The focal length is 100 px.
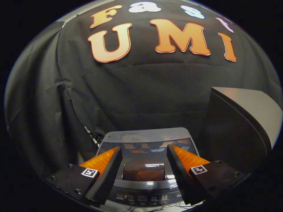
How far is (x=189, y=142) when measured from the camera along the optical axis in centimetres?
31.8

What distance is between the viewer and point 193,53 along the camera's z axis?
1.466ft

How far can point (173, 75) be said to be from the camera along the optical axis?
1.794 ft

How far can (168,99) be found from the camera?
627 millimetres

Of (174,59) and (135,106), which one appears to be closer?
(174,59)

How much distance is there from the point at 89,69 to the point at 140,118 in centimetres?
57.7

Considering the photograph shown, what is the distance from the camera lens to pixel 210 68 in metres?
0.474

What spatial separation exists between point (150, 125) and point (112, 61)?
0.611 metres

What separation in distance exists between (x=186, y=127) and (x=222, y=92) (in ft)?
1.949

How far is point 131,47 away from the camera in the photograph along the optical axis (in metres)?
0.478

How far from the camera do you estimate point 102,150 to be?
0.316 metres

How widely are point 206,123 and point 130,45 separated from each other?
62.5cm

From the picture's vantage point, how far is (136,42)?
455 millimetres

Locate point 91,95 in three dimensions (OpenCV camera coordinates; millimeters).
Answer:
(-397, -93, 673)

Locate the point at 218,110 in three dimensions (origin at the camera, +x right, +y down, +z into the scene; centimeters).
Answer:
(23.2, 1.4, 21.7)

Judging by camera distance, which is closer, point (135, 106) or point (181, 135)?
point (181, 135)

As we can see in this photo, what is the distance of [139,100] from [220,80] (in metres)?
0.646

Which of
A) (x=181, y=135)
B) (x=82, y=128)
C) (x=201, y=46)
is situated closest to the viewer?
(x=181, y=135)

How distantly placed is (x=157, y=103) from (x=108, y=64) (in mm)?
457

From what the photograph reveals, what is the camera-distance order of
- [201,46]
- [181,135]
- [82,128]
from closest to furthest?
[181,135], [201,46], [82,128]

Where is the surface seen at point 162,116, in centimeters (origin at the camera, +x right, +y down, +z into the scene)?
(15.7, 9.4, 69.4)

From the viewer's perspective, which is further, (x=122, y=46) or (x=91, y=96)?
(x=91, y=96)

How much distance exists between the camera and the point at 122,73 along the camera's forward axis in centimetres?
57.5
